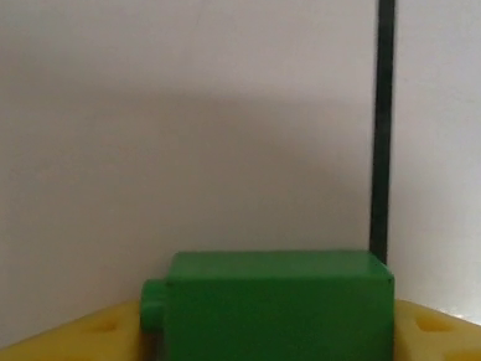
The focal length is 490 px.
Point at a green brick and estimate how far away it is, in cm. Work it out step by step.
Position in the image: (278, 338)
Opposite edges: (165, 346), (392, 346)
Apparent size = 392 − 165 = 227 px
Physical size ≈ 3.8 cm
Distance from the camera = focal length × physical size ÷ apparent size = 490 × 3.8 ÷ 227 = 8.2 cm
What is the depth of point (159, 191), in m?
0.094
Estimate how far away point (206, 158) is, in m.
0.094
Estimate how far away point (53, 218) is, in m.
0.093
